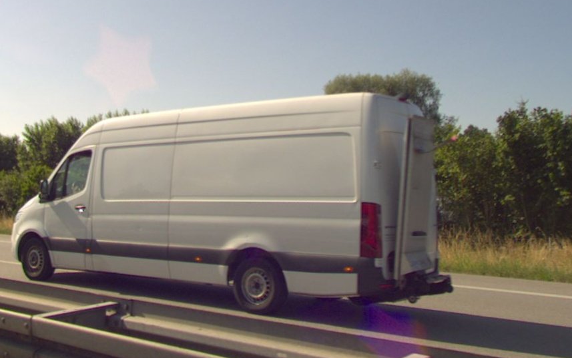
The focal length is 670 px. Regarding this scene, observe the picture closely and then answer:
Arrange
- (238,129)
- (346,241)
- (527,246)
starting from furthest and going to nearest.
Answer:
(238,129)
(346,241)
(527,246)

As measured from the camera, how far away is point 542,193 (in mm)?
6493

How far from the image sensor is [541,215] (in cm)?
648

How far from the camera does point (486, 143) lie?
683 cm

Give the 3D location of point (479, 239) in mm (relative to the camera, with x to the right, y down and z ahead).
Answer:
(1797, 557, 6749)

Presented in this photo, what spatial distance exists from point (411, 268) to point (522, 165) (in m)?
1.40

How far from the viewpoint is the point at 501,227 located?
6640mm

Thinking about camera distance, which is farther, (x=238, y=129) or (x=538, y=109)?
(x=238, y=129)

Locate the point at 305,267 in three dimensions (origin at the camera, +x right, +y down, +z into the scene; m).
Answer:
(0.20, 0.96, 7.66)

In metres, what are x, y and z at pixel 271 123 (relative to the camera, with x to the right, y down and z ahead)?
(-0.19, -0.65, 8.14)

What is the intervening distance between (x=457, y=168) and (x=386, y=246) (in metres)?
1.04

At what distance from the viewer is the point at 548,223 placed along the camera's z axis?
6458mm

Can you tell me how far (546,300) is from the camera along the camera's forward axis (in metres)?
6.43

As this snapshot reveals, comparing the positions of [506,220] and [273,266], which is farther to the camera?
[273,266]

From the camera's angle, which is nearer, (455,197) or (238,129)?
(455,197)

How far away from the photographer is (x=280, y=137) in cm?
802

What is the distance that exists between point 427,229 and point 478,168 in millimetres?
741

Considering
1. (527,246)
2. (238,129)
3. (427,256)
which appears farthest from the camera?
(238,129)

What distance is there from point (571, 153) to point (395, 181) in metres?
1.60

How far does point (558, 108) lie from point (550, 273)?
145 cm

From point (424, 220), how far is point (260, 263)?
78.9 inches

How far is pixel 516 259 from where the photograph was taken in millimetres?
6558

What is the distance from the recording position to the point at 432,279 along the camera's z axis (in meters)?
7.02
